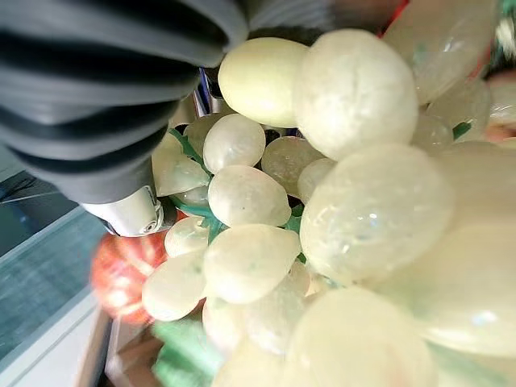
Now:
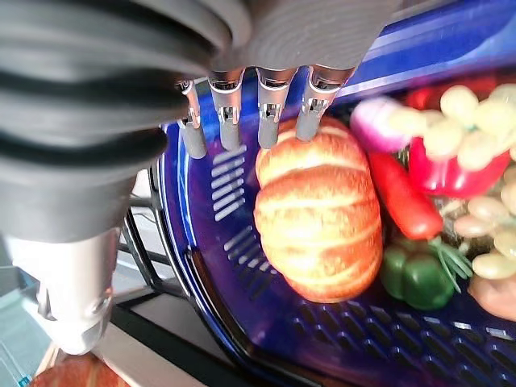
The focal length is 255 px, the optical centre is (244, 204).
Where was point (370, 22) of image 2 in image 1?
moved
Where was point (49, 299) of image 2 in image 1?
moved
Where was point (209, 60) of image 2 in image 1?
on the gripper
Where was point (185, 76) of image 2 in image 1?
on the gripper
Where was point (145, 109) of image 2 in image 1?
on the gripper
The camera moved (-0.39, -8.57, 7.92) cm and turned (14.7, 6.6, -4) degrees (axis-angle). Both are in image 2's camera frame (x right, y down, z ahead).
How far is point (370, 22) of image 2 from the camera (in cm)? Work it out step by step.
Same point in image 1: it moved, so can't triangulate
Estimated depth ≈ 6.8 cm
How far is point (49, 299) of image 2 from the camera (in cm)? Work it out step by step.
Same point in image 1: it moved, so can't triangulate
Estimated depth ≈ 6.4 cm
